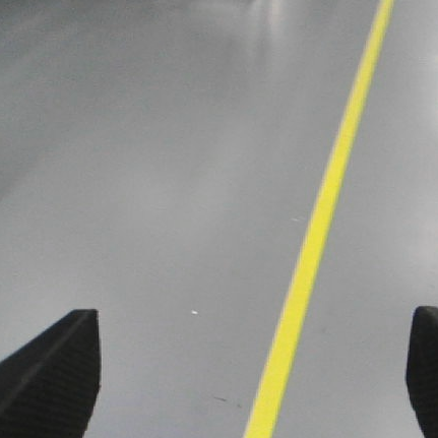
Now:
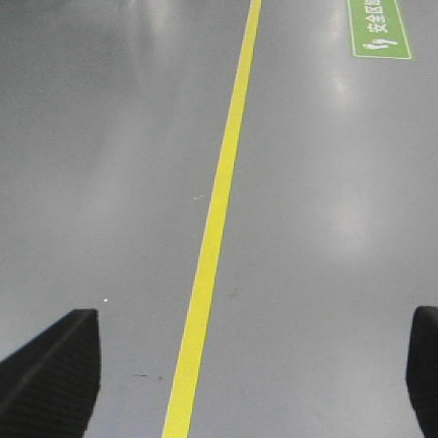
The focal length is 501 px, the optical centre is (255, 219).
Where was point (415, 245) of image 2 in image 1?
out of view
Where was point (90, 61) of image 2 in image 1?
[208, 64]
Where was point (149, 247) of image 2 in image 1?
[243, 263]
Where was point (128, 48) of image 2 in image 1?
[246, 55]
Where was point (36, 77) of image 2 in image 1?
[155, 75]
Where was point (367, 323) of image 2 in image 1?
out of view
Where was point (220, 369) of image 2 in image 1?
[300, 409]
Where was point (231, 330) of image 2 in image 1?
[316, 369]
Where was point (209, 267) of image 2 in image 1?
[301, 296]
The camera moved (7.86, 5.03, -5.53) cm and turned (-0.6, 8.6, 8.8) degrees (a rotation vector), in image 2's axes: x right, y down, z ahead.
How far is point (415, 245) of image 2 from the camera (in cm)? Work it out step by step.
Match in image 1: out of view, so can't triangulate
Estimated depth: about 149.0 cm
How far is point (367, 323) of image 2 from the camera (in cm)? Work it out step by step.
Match in image 1: out of view, so can't triangulate
Estimated depth: about 129.1 cm
